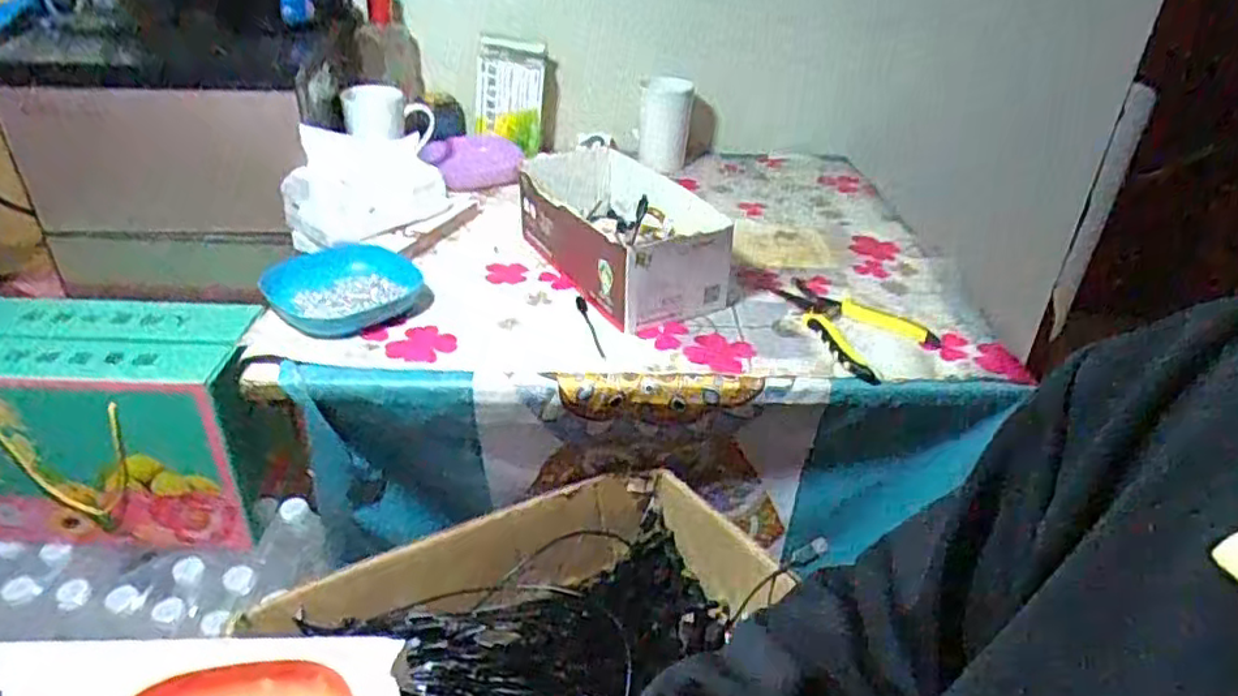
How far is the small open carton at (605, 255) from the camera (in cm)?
85.2
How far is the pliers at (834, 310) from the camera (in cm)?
78.5
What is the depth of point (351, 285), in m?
0.759
